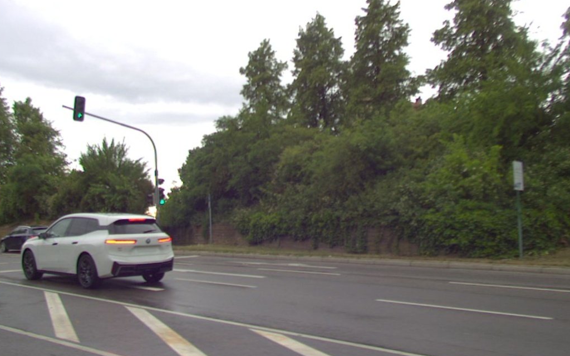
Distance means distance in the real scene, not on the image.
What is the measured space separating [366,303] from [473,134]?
1260cm

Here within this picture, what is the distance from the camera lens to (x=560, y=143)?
19.2 metres

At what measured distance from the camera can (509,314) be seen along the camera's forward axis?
8511 millimetres

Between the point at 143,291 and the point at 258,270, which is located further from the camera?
the point at 258,270

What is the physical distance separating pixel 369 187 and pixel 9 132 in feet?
172

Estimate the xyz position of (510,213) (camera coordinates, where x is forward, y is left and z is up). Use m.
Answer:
(17.36, -6.86, -1.09)

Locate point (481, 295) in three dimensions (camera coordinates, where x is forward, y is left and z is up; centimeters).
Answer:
(1056, -367, -215)

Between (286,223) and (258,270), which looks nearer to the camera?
(258,270)

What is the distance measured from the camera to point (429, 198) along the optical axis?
60.9 ft

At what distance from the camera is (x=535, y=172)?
730 inches

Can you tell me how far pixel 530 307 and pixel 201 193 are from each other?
84.8 feet

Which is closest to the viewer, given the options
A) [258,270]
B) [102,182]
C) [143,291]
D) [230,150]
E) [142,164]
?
[143,291]

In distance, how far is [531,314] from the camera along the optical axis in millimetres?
8735

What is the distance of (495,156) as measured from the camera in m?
18.2

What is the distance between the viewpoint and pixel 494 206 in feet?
57.2

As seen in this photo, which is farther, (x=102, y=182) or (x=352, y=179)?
(x=102, y=182)

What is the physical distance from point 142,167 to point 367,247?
25.0m

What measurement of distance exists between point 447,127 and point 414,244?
22.7 feet

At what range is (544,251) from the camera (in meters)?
17.0

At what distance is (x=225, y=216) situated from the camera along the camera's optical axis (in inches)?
1129

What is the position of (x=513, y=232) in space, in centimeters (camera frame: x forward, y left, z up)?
(1703, -683, -162)

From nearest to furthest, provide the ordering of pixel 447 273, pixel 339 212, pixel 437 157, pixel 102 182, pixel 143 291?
pixel 143 291 < pixel 447 273 < pixel 437 157 < pixel 339 212 < pixel 102 182

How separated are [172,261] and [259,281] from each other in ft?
7.31
